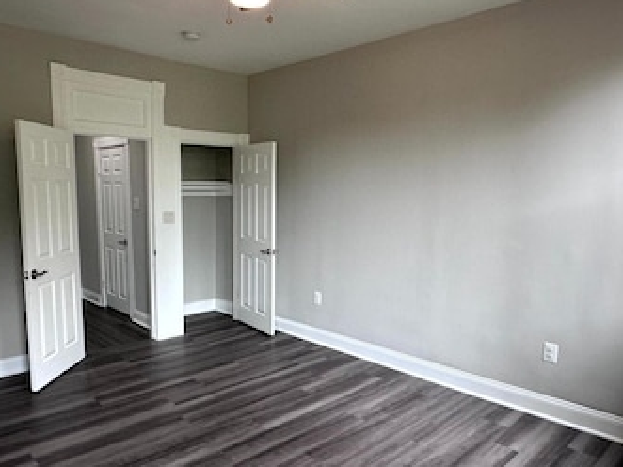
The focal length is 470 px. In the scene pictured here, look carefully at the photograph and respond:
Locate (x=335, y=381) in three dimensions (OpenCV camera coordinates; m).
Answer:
(0.20, 1.23, 3.83)

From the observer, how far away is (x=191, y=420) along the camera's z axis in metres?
3.13

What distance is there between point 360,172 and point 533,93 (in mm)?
1576

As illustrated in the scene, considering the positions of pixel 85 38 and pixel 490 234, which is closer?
pixel 490 234

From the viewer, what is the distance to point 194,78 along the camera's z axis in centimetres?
495

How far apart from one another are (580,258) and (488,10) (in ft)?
6.07

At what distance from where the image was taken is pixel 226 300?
19.2 feet

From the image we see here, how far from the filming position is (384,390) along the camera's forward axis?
144 inches

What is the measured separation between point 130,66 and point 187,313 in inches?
111

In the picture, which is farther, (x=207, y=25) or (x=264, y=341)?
(x=264, y=341)

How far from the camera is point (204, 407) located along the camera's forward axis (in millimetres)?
3323

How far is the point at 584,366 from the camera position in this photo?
10.0ft

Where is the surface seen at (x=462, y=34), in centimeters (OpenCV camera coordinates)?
(112, -147, 356)

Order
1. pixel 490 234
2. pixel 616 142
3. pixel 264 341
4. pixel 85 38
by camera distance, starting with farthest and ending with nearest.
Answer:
1. pixel 264 341
2. pixel 85 38
3. pixel 490 234
4. pixel 616 142

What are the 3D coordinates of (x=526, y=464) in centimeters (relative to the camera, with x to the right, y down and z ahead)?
(124, 134, 268)

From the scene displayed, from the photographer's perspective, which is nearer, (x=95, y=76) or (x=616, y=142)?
(x=616, y=142)

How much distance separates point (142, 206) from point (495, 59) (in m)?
3.74

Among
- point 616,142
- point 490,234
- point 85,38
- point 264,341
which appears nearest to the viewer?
point 616,142

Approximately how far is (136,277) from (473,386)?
149 inches

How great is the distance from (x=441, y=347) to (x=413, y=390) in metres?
0.42

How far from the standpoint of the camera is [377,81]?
13.6 feet

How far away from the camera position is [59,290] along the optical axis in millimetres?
3911

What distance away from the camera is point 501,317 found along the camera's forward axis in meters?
3.43
